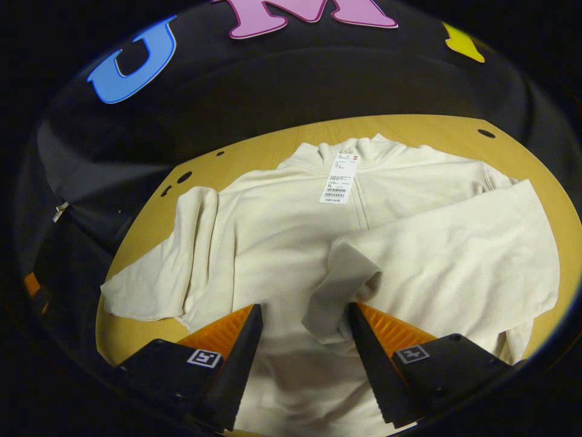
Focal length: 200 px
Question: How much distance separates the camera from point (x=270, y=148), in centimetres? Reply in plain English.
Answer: The depth of point (x=270, y=148) is 43.3 centimetres.

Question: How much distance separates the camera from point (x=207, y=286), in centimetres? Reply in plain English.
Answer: The depth of point (x=207, y=286) is 20.3 centimetres.

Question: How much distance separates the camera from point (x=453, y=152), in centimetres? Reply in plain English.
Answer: The depth of point (x=453, y=152) is 25.1 centimetres.

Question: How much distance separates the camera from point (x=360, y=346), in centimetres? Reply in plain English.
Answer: The depth of point (x=360, y=346) is 9.1 centimetres.

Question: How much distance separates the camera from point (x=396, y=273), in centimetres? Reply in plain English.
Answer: The depth of point (x=396, y=273) is 14.7 centimetres.

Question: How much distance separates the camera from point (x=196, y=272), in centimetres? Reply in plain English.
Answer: The depth of point (x=196, y=272) is 22.3 centimetres.

